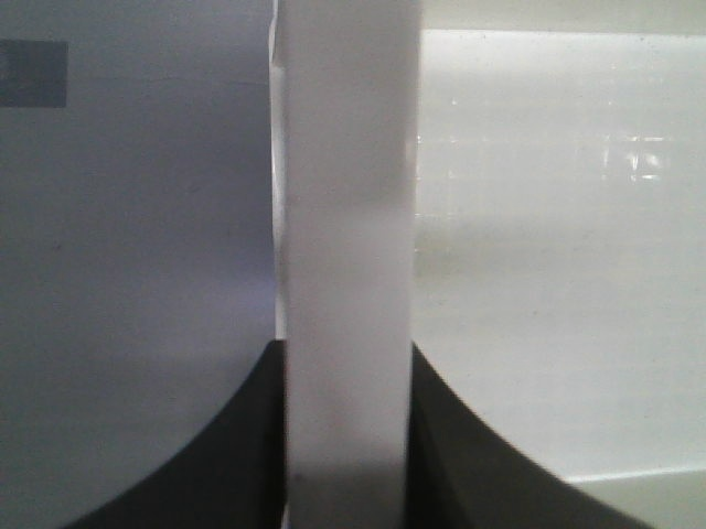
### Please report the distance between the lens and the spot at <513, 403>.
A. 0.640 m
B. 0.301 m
B. 0.301 m

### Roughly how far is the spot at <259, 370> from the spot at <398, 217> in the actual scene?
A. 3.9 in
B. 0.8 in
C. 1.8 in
C. 1.8 in

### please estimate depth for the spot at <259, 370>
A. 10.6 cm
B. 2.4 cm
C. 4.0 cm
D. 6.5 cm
A. 10.6 cm

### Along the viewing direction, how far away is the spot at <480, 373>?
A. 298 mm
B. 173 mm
A. 298 mm

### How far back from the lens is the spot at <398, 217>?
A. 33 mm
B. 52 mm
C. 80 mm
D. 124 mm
C. 80 mm

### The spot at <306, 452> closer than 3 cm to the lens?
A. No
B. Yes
A. No

